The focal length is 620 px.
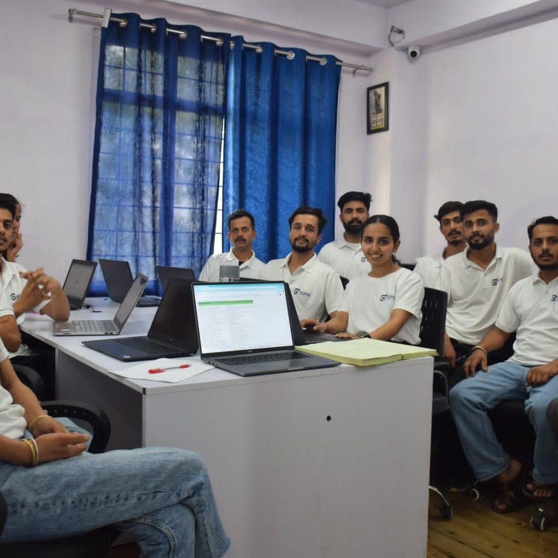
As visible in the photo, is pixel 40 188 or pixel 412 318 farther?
pixel 40 188

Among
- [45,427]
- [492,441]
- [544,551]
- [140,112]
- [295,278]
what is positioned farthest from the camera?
[140,112]

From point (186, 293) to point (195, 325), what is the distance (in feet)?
0.45

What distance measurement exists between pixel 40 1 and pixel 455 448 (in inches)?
144

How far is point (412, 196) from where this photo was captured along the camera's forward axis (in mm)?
5168

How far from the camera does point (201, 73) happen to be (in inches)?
173

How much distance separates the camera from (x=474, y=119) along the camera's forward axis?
4664 mm

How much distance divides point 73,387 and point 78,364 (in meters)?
0.10

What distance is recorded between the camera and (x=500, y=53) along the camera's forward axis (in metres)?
4.43

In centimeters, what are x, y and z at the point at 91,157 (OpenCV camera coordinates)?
(-127, -82, 419)

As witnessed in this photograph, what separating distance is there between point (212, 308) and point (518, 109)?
3231 mm

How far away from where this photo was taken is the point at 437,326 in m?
2.90

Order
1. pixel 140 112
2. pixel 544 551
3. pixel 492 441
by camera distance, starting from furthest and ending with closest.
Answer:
pixel 140 112, pixel 492 441, pixel 544 551

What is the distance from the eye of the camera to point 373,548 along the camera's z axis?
203cm

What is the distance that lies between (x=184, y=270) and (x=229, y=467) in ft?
6.05

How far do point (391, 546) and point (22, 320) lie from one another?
73.5 inches

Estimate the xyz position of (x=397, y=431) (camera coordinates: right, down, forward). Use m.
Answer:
(0.39, 0.51, 2.07)

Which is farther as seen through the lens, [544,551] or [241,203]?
[241,203]

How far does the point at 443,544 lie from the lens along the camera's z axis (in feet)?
7.92

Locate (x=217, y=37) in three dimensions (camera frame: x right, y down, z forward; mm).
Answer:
(-441, -1731, 4438)

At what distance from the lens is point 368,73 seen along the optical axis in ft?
17.6

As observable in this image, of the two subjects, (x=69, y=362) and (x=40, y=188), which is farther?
(x=40, y=188)

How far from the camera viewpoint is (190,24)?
446cm
